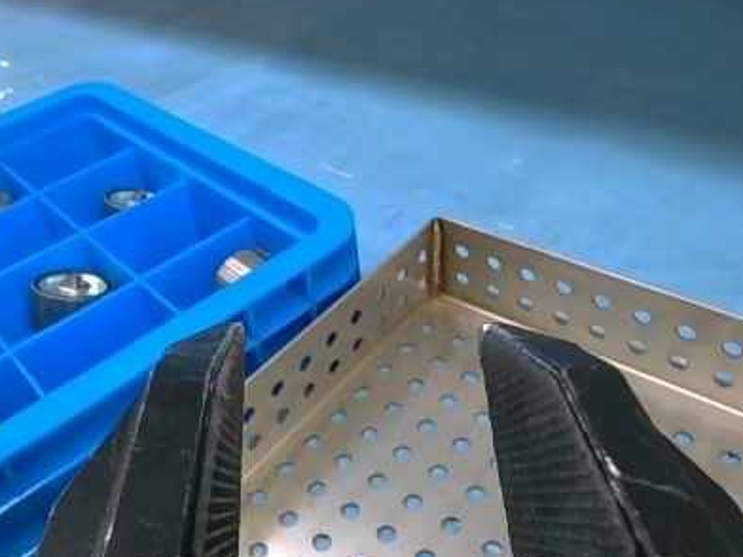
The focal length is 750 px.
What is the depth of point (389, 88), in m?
0.471
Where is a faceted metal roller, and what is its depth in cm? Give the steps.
Position in the image: (61, 290)
Endpoints: (35, 306), (93, 275)
Size in pixels = sqrt((93 - 35)**2 + (306 - 275)**2) = 66 px
Actual size ~ 2.7 cm
Depth = focal length * actual size / size in pixels = 750 * 2.7 / 66 = 30.7 cm
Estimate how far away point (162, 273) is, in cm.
29.6
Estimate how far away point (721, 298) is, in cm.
28.5
